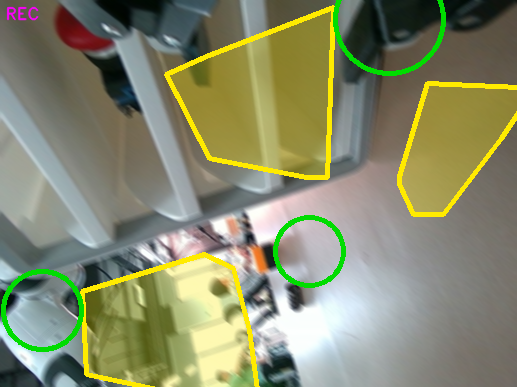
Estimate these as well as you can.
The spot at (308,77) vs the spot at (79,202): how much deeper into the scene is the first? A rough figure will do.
by 8 centimetres
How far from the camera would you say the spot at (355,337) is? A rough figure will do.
Somewhere near 43 centimetres.
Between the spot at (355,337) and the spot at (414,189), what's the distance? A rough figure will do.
It comes to 29 centimetres.
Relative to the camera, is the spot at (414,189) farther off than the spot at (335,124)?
no
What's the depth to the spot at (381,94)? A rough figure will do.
About 23 centimetres from the camera.
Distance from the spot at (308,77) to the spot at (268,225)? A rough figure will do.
68 centimetres
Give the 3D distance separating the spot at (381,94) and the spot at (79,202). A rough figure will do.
The distance is about 22 centimetres.
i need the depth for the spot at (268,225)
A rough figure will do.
The spot at (268,225) sits about 93 centimetres away.
